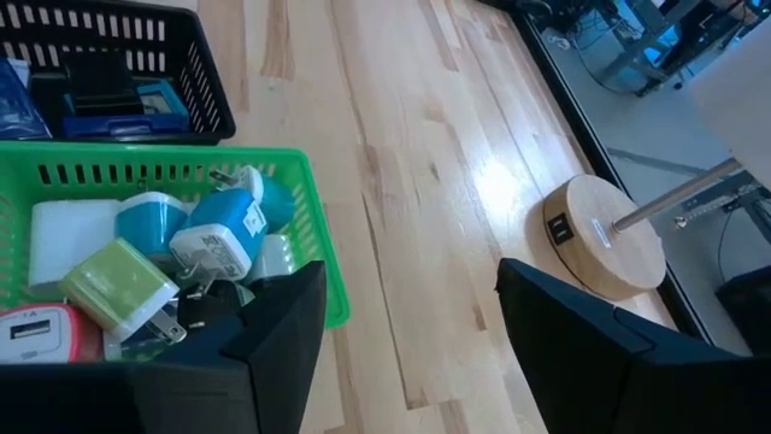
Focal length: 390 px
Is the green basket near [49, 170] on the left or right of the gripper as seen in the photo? left
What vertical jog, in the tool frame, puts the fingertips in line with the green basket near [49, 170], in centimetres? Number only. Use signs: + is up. 1
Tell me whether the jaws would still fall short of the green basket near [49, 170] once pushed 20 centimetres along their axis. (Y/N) N
